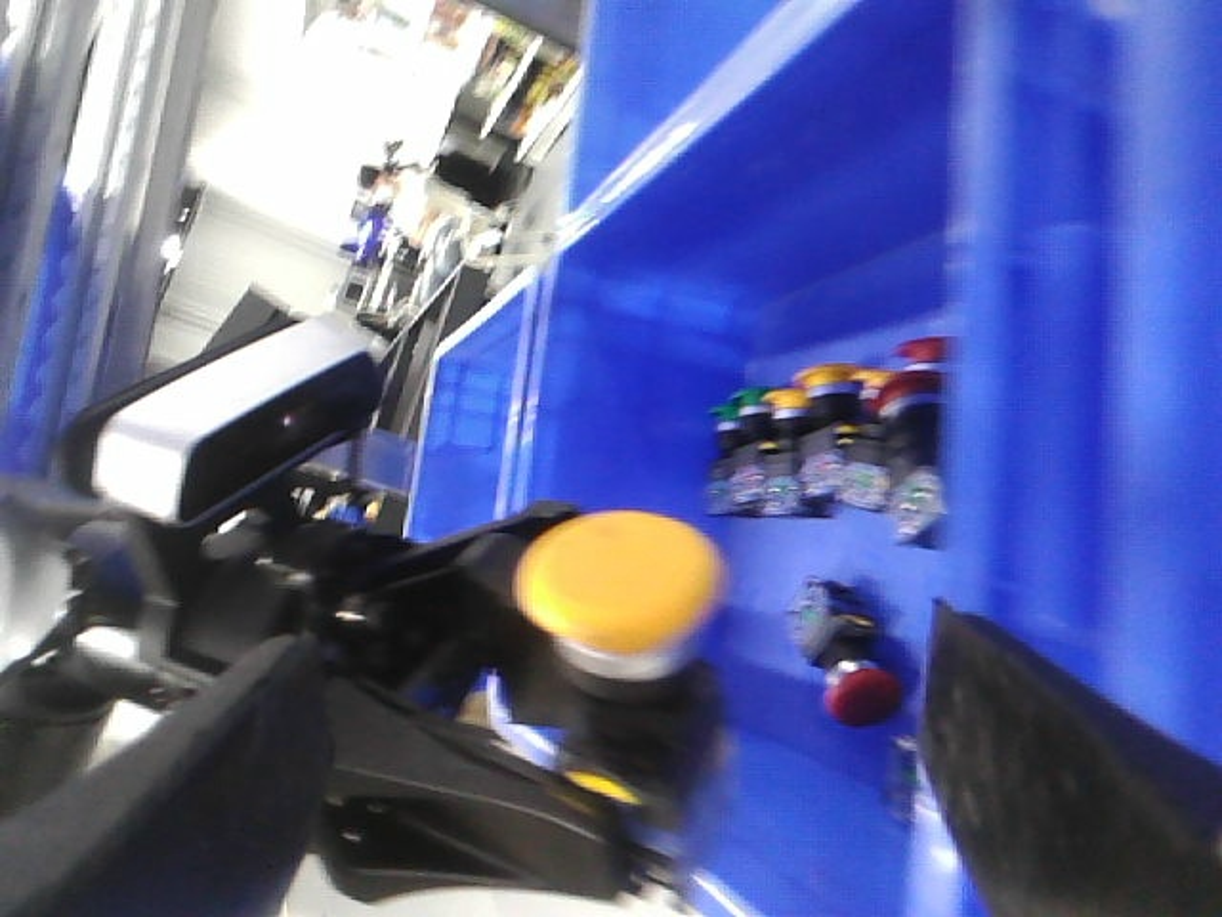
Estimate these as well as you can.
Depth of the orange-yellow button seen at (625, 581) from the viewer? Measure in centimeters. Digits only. 18.1
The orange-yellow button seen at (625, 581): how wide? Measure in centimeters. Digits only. 4.0
